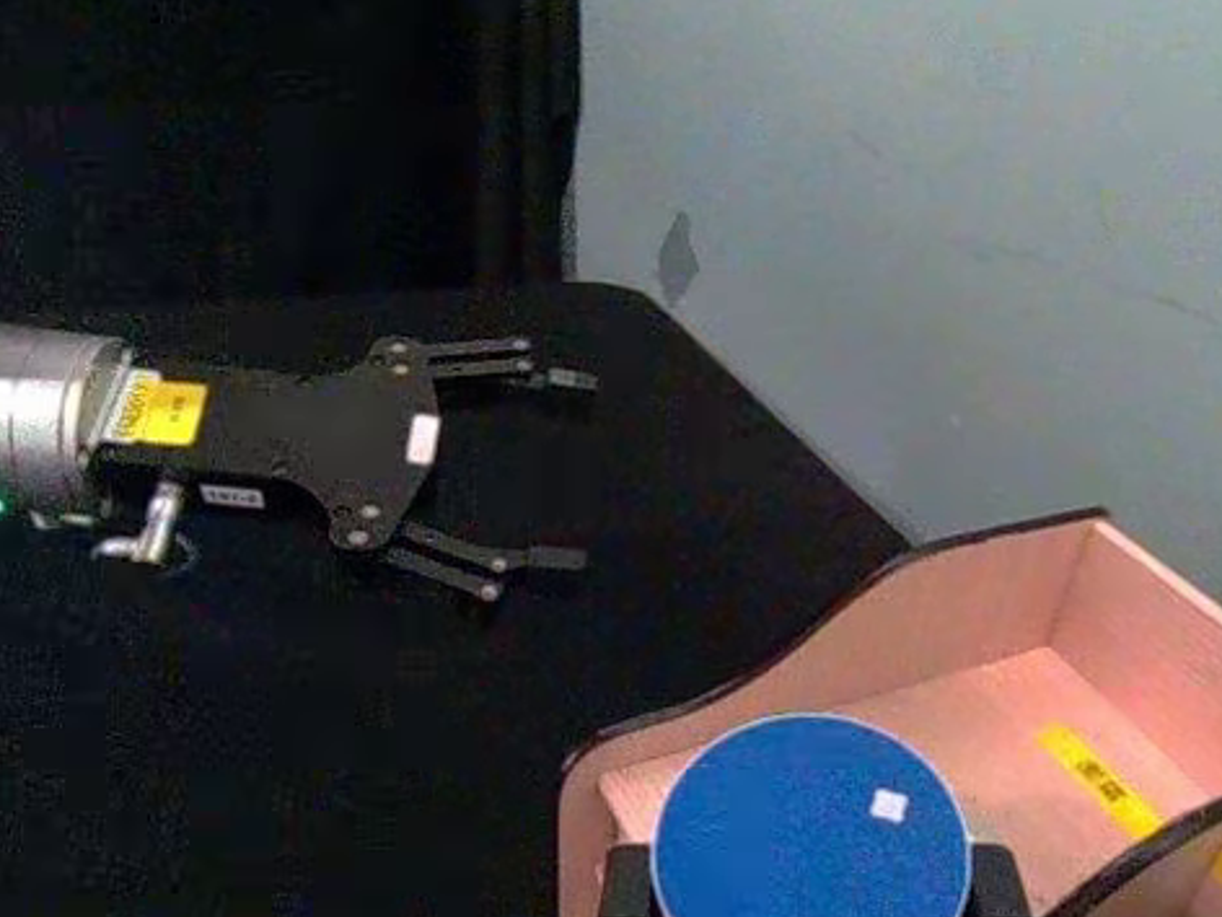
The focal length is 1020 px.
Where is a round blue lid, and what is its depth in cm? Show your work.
Pixel: (811, 845)
Edges: (653, 860), (969, 860)
Apparent size = 969 - 653 = 316 px
Real size ~ 4.6 cm
Depth = focal length * real size / apparent size = 1020 * 4.6 / 316 = 14.8 cm
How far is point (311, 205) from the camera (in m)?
0.832
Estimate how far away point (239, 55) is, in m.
0.752
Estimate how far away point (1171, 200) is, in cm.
38.9
